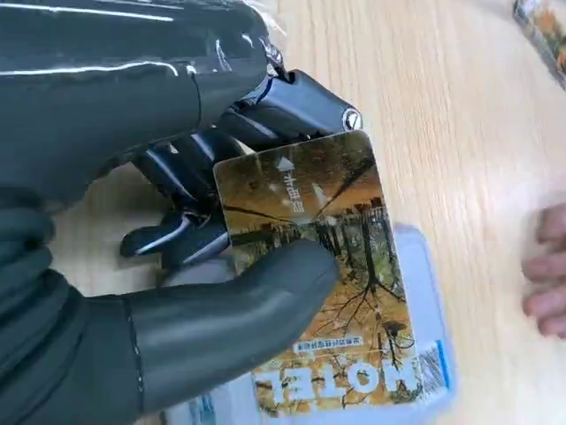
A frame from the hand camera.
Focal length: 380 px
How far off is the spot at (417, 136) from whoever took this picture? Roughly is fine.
I'd say 8 inches.
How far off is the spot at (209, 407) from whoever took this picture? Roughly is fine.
I'd say 4 inches.
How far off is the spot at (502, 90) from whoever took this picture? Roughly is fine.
I'd say 10 inches.
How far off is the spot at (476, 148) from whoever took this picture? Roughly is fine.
I'd say 9 inches.
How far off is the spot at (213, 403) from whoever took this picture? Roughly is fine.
I'd say 4 inches.
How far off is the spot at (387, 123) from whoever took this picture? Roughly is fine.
I'd say 7 inches.
